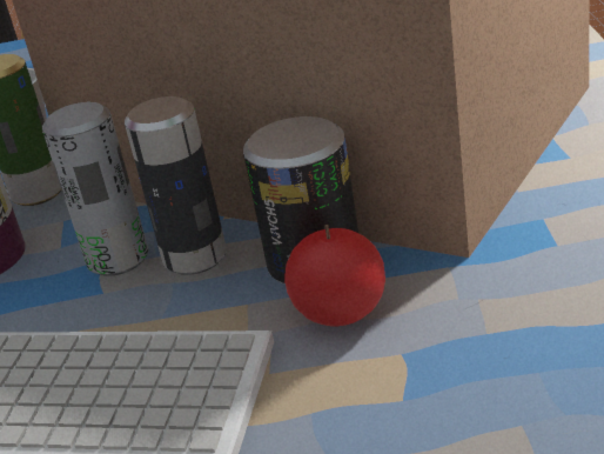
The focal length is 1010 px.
How far does point x=69, y=44 lie from the point of view of this shot?
Approx. 85.1 cm
How far off is the can near x=176, y=184 from whoever took this picture?
Approx. 75.1 cm
Of the two, point x=186, y=71 and the keyboard near x=31, y=401, which one is farther back?
Point x=186, y=71
What's the spatial distance between point x=186, y=71 and the can near x=176, y=184?
Approx. 10.4 cm
